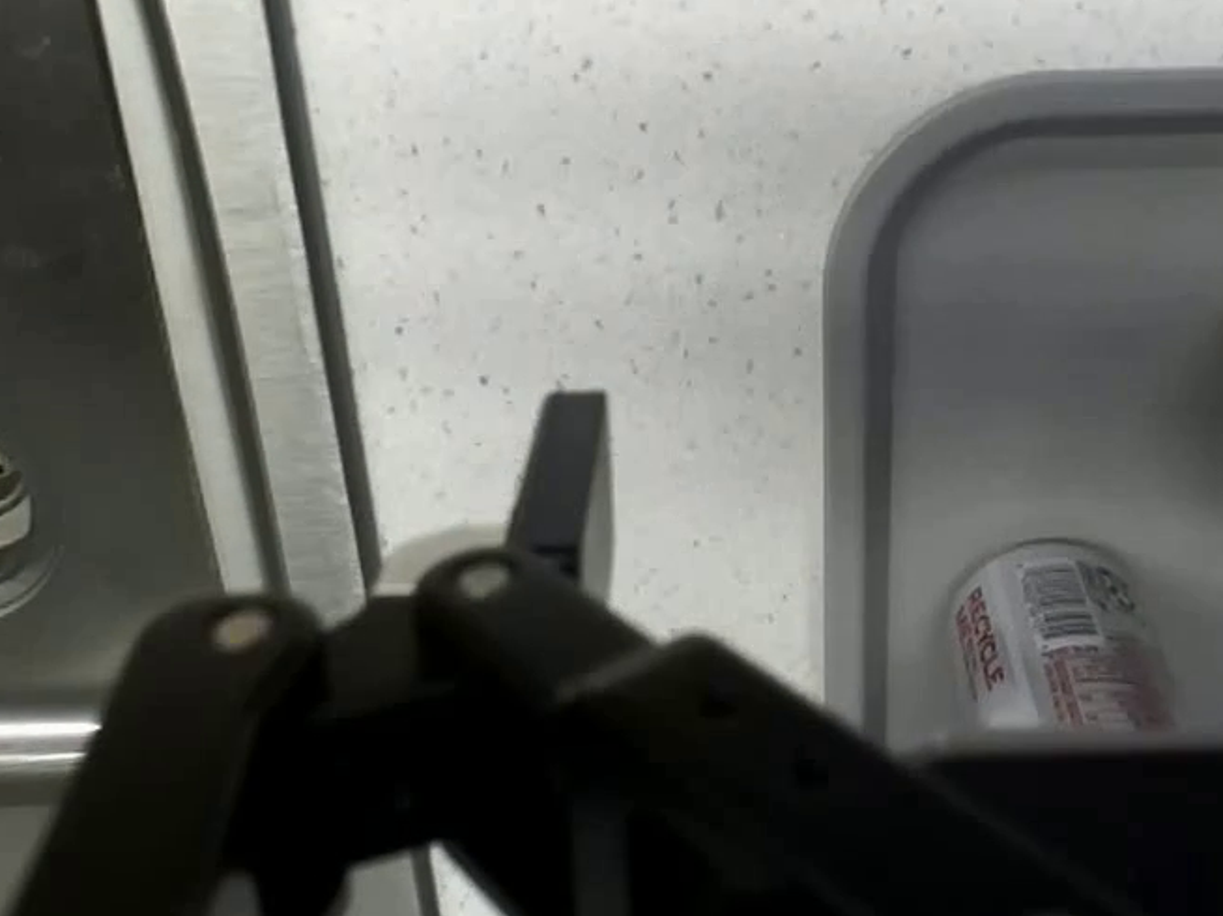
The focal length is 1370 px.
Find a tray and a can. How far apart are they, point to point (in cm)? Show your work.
Tray: at (1070, 217), depth: about 36.8 cm
Can: at (1061, 660), depth: about 35.7 cm
Gap in the image plane: about 11.6 cm
Depth gap = 36.8 - 35.7 = 1.1 cm
Distance = sqrt(gap in the image plane^2 + depth gap^2) = sqrt(11.6^2 + 1.1^2) = 11.7 cm
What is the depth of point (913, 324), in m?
0.379
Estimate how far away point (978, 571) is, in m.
0.403
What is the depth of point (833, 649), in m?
0.417
